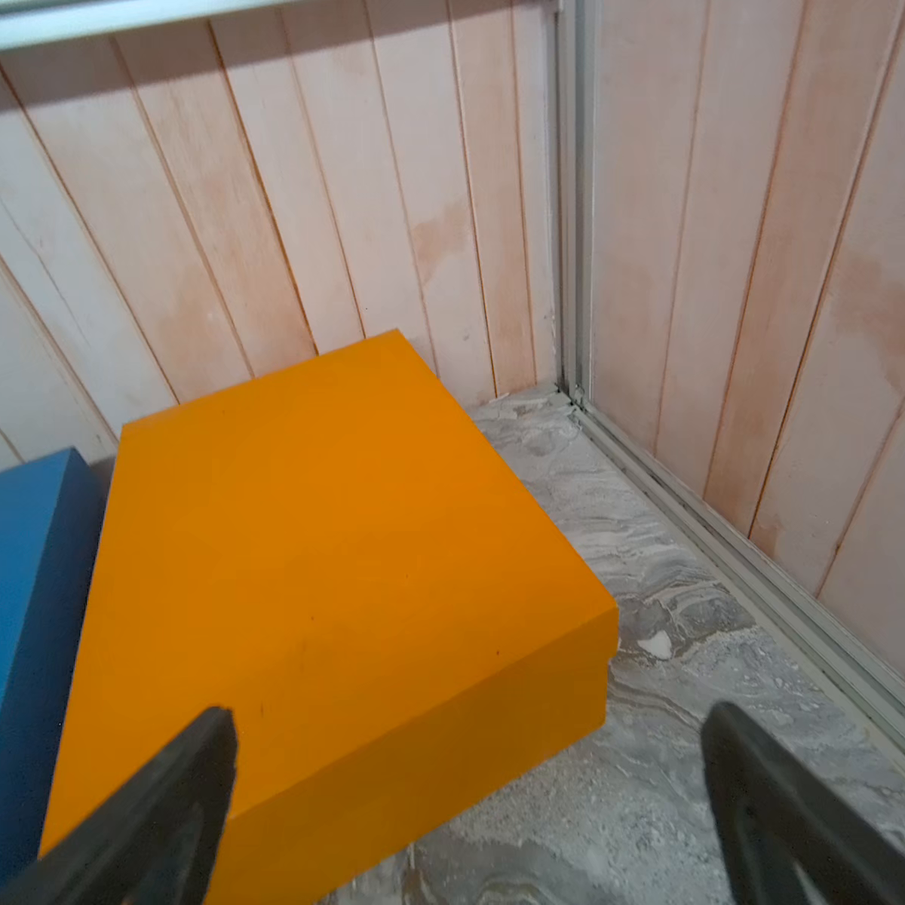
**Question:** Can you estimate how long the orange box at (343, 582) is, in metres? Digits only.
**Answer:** 0.369

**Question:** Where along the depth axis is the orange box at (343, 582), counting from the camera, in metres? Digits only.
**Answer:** 0.280

